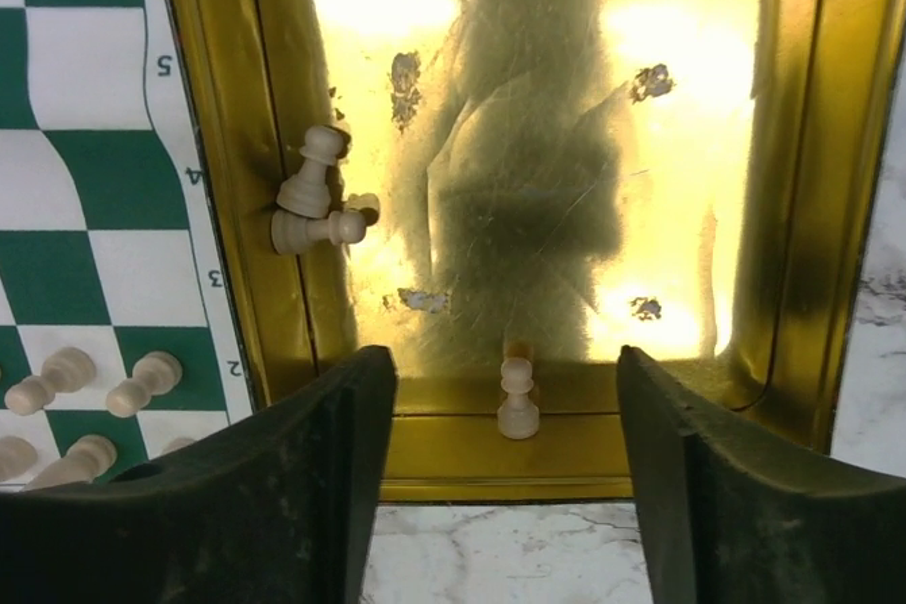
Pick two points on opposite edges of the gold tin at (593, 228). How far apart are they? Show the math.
Physical size ≈ 16.6 cm
Endpoints: (220, 228), (866, 228)
Apparent size = 866 - 220 = 646 px
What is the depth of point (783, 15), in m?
0.175
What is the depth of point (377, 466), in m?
0.132
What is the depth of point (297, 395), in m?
0.107
